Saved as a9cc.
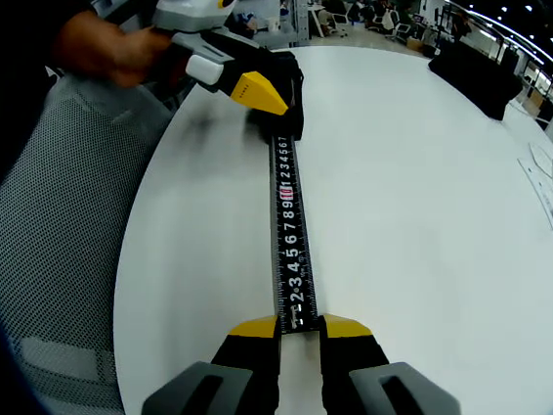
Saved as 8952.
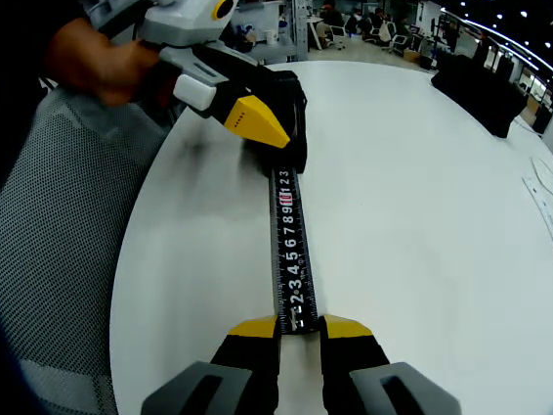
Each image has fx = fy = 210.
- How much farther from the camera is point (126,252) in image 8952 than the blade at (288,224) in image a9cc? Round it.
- 3 cm
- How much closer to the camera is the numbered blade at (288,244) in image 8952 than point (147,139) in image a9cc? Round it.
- 12 cm
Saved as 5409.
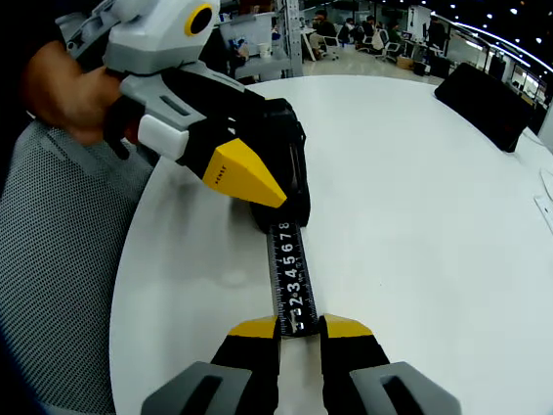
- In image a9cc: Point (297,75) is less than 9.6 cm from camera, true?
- no
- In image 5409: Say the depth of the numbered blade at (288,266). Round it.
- approximately 13 cm
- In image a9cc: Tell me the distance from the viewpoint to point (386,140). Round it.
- approximately 19 cm
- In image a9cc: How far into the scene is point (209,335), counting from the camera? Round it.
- approximately 12 cm
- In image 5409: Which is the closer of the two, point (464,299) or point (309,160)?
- point (464,299)
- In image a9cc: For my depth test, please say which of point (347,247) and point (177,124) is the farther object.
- point (177,124)
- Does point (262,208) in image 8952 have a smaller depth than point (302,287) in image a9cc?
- no
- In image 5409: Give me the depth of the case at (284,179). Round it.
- approximately 13 cm
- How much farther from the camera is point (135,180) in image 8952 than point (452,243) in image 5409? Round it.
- 11 cm
